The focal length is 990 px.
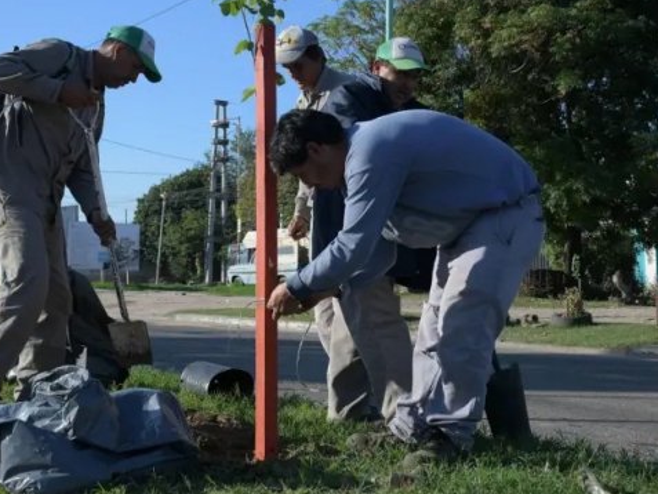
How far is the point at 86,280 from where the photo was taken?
6.40 metres

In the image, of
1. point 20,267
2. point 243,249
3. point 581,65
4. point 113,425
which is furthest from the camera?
point 243,249

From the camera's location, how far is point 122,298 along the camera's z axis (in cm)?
599

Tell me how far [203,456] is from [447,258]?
1.24 m

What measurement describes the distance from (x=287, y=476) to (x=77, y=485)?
2.43 feet

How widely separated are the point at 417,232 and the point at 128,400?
1.27 m

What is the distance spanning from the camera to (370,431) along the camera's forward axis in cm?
443

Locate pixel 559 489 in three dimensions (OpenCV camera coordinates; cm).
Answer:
(76, 80, 331)

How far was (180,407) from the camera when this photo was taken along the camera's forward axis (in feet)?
12.7

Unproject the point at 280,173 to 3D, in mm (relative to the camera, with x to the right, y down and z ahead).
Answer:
(-179, -274, 3676)

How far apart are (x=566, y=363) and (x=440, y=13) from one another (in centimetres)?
1344

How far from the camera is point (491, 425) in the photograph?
4.50 meters

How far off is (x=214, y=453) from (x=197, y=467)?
0.35 m

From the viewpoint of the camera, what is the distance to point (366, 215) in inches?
138

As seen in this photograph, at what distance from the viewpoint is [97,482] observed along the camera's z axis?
345 centimetres

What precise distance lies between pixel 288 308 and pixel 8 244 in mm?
1756

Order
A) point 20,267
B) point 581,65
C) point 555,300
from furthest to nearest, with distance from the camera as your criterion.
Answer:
point 555,300, point 581,65, point 20,267

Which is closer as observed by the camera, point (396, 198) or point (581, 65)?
point (396, 198)

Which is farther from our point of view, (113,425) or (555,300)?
(555,300)

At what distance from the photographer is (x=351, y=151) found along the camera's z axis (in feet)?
11.7

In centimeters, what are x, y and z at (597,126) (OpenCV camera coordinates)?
(607, -273, 2255)

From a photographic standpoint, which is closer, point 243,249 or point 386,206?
point 386,206

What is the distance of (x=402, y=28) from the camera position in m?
23.0
